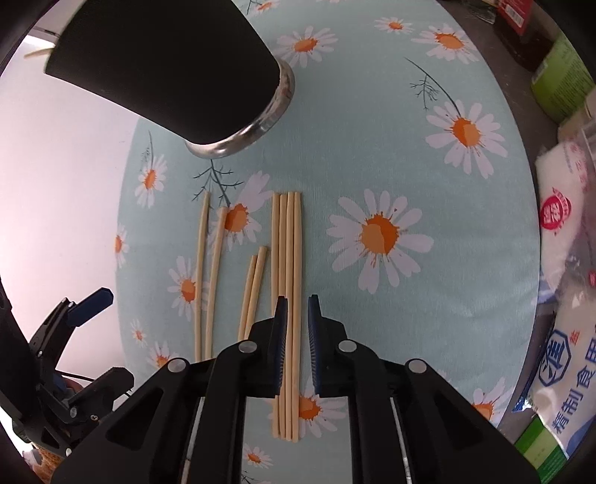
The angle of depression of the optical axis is 70°.
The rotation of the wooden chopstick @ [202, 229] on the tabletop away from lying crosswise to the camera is 85°.
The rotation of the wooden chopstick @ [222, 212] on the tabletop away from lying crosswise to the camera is 79°.
